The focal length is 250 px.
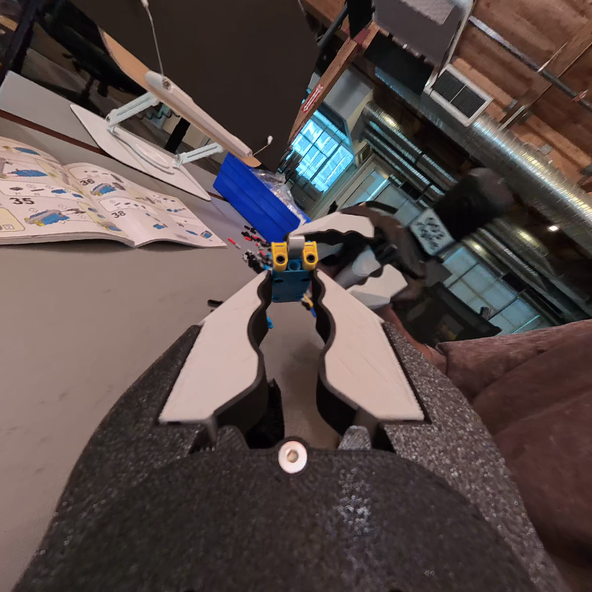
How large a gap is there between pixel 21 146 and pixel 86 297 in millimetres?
180

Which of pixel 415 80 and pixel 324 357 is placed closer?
pixel 324 357

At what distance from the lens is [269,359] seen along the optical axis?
282mm

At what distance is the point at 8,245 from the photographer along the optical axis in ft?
0.56

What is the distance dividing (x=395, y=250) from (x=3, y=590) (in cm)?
28.0

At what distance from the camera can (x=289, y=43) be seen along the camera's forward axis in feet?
1.63

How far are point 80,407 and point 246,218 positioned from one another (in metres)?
0.59

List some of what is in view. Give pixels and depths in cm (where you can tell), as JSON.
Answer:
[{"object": "smooth matt grey tabletop", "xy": [96, 320], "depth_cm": 17.6}, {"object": "printed paper instruction booklet", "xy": [96, 205]}, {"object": "glossy blue-and-yellow plastic brick assembly", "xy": [290, 275], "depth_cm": 13.6}]

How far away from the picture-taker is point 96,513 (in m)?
0.05

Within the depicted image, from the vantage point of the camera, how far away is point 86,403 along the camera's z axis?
13.7cm

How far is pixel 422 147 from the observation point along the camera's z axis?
16.011 ft

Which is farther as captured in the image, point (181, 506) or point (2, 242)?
point (2, 242)

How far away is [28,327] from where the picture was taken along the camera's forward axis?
0.14 m

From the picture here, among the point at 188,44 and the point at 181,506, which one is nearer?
the point at 181,506

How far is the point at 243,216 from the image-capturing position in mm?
670

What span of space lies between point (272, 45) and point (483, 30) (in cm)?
317.6

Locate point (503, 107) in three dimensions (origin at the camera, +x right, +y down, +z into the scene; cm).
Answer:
(263.1, -238.4, 314.6)

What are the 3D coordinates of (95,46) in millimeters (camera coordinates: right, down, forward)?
(-1366, -1702, 1692)
